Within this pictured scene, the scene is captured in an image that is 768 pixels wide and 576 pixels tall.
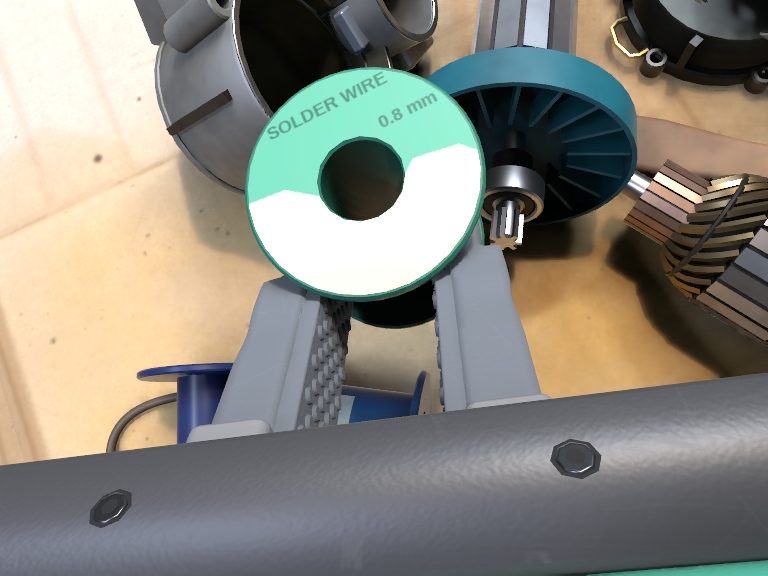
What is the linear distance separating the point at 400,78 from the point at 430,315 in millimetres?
64

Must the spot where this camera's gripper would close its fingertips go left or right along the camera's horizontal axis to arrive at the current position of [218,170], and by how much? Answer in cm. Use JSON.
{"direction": "left", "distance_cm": 6.0}

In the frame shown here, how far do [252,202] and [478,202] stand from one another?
45 millimetres

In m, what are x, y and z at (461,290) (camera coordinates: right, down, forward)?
(0.014, 0.000, 0.107)

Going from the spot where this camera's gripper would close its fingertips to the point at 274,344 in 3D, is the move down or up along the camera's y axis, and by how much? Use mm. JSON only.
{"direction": "down", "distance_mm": 24}

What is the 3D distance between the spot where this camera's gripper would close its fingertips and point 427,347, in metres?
0.086

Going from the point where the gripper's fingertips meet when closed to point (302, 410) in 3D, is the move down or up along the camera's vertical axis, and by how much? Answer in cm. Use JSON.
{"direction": "down", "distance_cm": 3.3}

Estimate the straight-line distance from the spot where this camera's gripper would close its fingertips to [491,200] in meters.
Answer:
0.051

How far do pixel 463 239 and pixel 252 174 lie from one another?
1.79 inches

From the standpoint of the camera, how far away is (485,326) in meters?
0.097

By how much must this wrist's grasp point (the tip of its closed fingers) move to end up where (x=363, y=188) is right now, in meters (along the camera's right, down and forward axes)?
(-0.007, -0.011, -0.010)

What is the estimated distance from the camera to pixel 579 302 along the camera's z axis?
0.222m

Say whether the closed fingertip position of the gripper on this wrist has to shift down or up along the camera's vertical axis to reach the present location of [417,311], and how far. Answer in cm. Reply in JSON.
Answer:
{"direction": "down", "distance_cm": 2.0}

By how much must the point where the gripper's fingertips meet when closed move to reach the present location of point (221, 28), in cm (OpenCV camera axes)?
(-5.0, -6.3, 1.9)

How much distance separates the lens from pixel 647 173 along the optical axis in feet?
0.713

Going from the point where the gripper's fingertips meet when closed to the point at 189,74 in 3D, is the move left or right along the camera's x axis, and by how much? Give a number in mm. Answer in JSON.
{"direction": "left", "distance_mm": 64}

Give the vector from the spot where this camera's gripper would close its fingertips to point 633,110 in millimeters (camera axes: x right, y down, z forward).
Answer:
(74, -40, 25)

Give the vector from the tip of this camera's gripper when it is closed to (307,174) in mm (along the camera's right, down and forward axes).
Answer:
(-17, -9, -34)

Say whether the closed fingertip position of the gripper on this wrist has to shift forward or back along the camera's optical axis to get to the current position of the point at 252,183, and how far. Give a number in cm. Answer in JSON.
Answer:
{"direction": "back", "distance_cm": 3.3}

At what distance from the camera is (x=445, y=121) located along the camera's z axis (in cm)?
11.5
